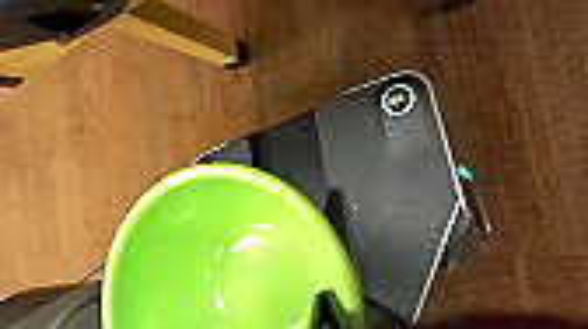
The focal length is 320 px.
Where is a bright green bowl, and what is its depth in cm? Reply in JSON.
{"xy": [229, 253], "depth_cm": 17.2}
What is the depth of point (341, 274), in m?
0.143
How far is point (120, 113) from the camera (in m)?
1.612
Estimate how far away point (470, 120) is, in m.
0.745
